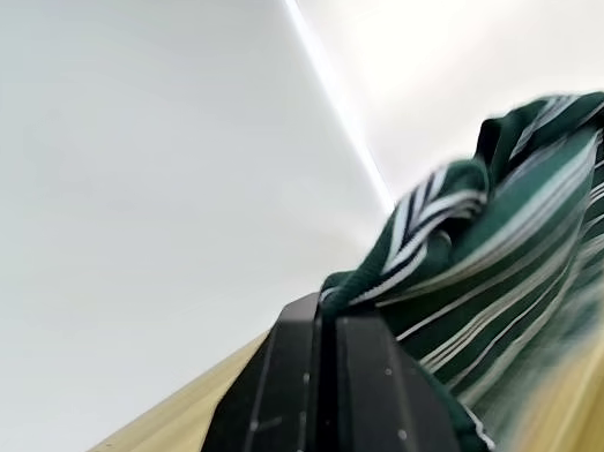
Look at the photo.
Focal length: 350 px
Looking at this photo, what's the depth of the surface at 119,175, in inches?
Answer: 25.3 inches
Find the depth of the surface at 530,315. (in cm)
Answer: 13.5 centimeters
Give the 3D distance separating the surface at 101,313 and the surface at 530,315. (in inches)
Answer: 24.1 inches
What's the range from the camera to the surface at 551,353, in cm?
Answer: 14.7 centimeters
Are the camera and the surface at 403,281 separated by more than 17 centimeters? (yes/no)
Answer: No
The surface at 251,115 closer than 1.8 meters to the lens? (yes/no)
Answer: Yes
